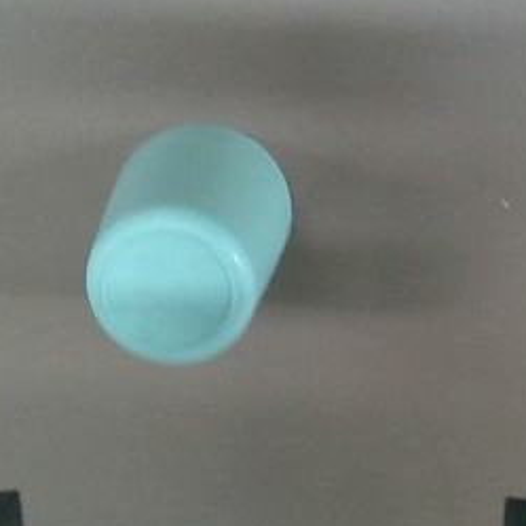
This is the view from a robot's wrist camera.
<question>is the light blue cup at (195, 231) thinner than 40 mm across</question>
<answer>no</answer>
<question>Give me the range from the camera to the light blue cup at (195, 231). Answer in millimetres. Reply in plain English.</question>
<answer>I'd estimate 260 mm.</answer>
